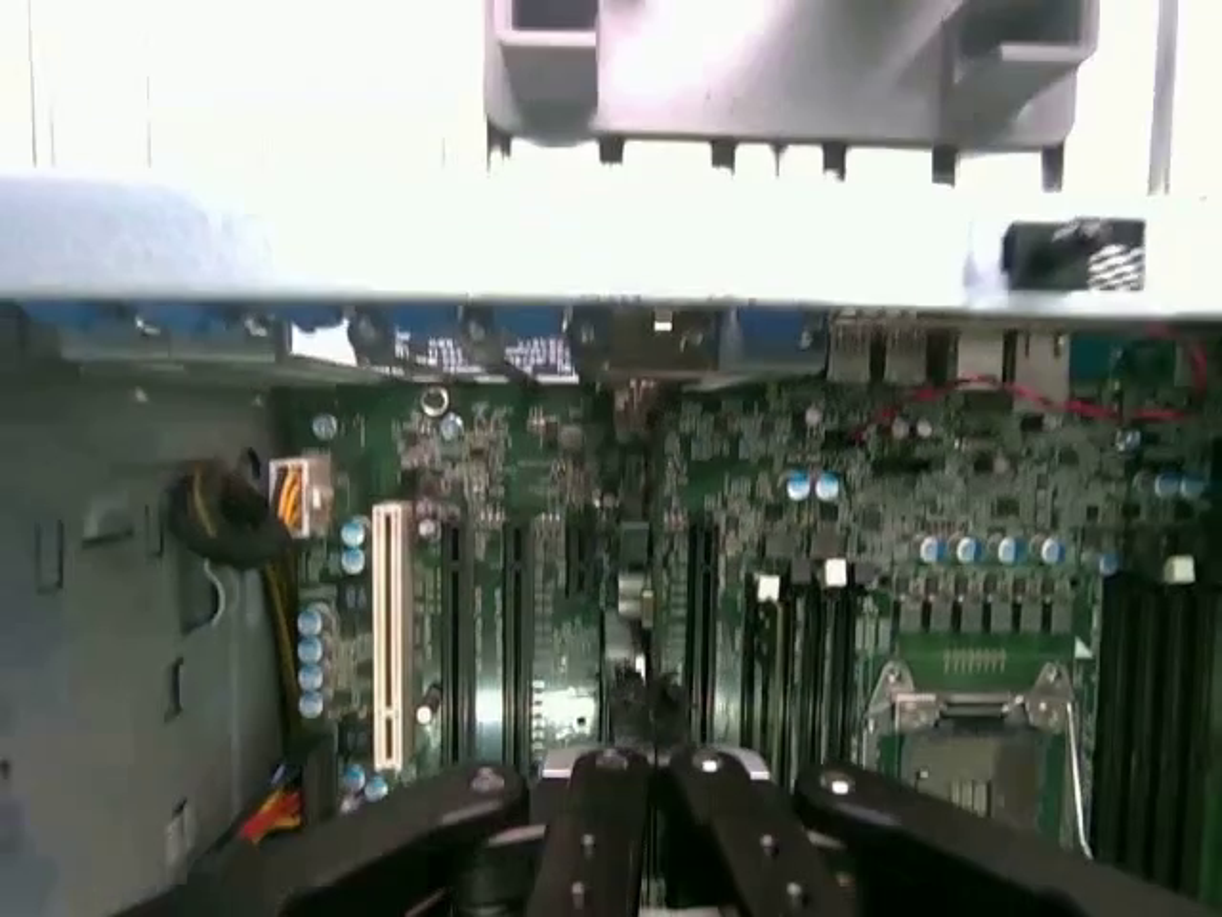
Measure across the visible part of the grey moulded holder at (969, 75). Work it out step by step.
Physical span ≈ 19.2 cm
Edge pixels: (485, 75), (1075, 75)
Apparent span = 1075 - 485 = 590 px
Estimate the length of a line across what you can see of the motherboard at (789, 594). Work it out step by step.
Physical span ≈ 30.9 cm
Edge pixels: (298, 574), (1206, 612)
Apparent span = √((1206 - 298)² + (612 - 574)²) = 909 px
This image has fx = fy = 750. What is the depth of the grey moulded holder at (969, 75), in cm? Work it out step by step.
Distance from the camera = focal length · physical span / apparent span = 750 · 19.2 / 590 = 24.4 cm
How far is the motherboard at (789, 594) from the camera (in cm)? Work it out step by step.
Distance from the camera = focal length · physical span / apparent span = 750 · 30.9 / 909 = 25.5 cm
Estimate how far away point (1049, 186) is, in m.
0.27
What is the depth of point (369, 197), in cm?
9.8
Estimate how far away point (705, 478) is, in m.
0.25
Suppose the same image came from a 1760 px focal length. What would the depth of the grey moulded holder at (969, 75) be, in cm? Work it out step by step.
Distance from the camera = focal length · physical span / apparent span = 1760 · 19.2 / 590 = 57.3 cm
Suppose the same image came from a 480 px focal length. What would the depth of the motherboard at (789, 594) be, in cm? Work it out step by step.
Distance from the camera = focal length · physical span / apparent span = 480 · 30.9 / 909 = 16.3 cm
